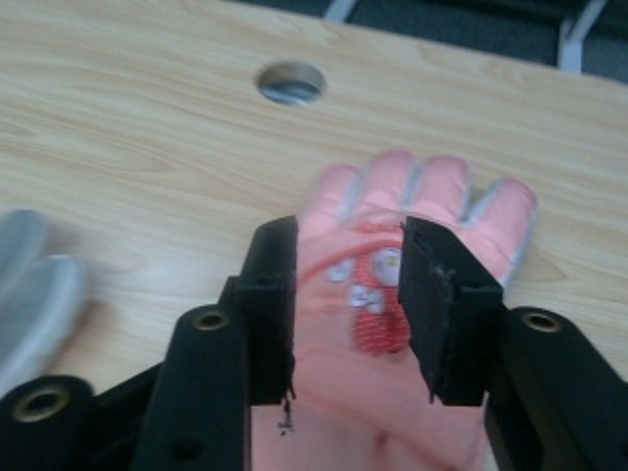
Operator: So is pixel column 564, row 393 further from the camera than 1.7 inches, would you say?
Robot: Yes
Operator: Looking at this photo, what's the depth of pixel column 2, row 307 (inches)? A rough figure will do. Spell it out.
Robot: Seven inches
Operator: Depth reading at pixel column 112, row 305 (inches)? A rough figure will do. Spell it out.
Robot: Eight inches
Operator: Estimate how far from the lens pixel column 275, row 46 is. [inches] A rough figure will do. Spell it out.
Robot: Thirteen inches
Operator: Pixel column 283, row 67 is how far from the camera (inches)? A rough figure will do. Spell it out.
Robot: Twelve inches
Operator: Determine whether pixel column 550, row 55 or pixel column 375, row 118 is closer to the camera.
Robot: Pixel column 375, row 118
Operator: how far apart pixel column 375, row 118 and pixel column 275, row 46
[inches] A rough figure will do. Spell it out.
Robot: Four inches
Operator: Using depth, how far is pixel column 283, row 67 from pixel column 564, row 393 (inches)? A rough figure will do. Spell it out.
Robot: Twelve inches
